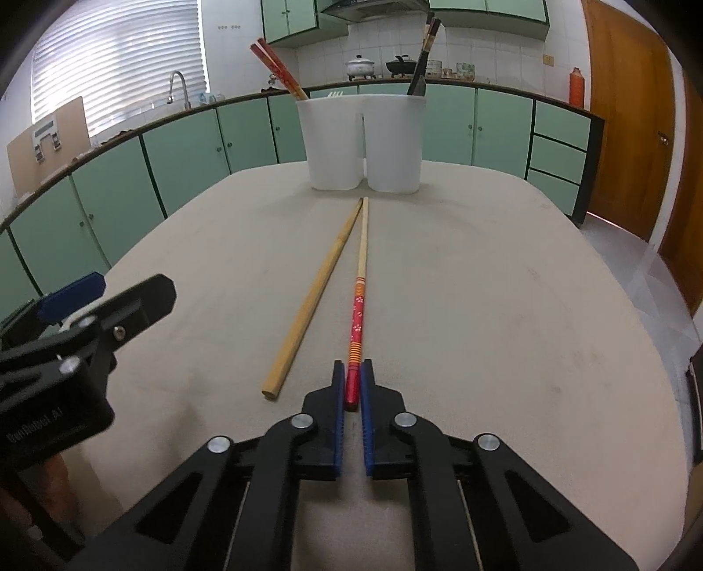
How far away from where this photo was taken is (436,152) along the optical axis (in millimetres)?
1568

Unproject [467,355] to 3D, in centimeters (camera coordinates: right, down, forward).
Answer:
(6.1, 2.9, 12.9)

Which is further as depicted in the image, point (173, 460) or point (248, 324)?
point (248, 324)

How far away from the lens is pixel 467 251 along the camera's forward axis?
7.91 inches

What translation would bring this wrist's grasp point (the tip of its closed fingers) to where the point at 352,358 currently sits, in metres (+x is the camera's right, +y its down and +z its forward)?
(0.000, -0.007, 0.002)

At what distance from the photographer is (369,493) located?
0.277 ft

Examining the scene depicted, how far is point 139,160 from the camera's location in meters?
0.944

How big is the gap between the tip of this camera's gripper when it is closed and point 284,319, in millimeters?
57

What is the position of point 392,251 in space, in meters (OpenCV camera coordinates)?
(0.032, -0.037, 0.207)

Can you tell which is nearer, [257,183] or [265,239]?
[265,239]

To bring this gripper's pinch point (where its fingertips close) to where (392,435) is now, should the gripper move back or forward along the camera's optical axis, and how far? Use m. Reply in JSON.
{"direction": "back", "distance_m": 0.053}

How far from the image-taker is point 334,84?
156.9cm

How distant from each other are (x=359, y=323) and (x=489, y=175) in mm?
380

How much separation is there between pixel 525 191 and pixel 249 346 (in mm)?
404

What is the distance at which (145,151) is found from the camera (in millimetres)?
945

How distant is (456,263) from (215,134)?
5.479 feet

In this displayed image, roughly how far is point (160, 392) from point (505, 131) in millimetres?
1850

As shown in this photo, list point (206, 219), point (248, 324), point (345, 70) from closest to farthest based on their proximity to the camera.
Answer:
point (248, 324)
point (206, 219)
point (345, 70)

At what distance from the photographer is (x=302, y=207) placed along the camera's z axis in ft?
0.954

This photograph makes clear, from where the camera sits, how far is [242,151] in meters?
1.464

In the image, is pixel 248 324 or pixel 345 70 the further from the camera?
pixel 345 70

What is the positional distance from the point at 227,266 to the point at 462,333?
0.617 ft

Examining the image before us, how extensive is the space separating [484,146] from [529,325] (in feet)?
5.652

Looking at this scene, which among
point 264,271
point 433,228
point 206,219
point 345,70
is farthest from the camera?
point 345,70

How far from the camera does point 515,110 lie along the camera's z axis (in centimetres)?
108.1

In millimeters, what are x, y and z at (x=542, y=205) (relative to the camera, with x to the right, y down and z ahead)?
(255, -124, 277)

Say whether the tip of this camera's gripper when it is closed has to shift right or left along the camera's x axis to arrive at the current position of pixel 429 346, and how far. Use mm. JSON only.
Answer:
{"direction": "right", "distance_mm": 40}
